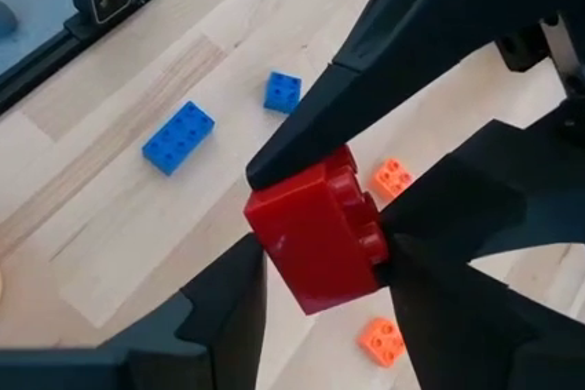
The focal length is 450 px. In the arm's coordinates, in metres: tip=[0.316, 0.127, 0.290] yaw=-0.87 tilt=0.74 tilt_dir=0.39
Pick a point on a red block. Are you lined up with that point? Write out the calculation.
Red block: at (322, 228)
Where the gripper would land if lowered straight down: (324, 256)
Error right in the picture ≈ -0.005 m
Error up in the picture ≈ 0.005 m
Picture right, in the arm's axes = (cos(yaw), sin(yaw)) = (cos(-0.87), sin(-0.87)) = (0.645, -0.764)
Picture up, in the arm's axes = (-sin(yaw), cos(yaw)) = (0.764, 0.645)
Move = error right * picture right + error up * picture up = -0.005 * (0.645, -0.764) + 0.005 * (0.764, 0.645) = (0.001, 0.007) m
Target = tip + move = (0.316, 0.127) + (0.001, 0.007) = (0.317, 0.134) m
Distance to move = sqrt(0.001^2 + 0.007^2) = 0.007 m
Lined up (within 0.02 m)? 0.007 < 0.02, so yes
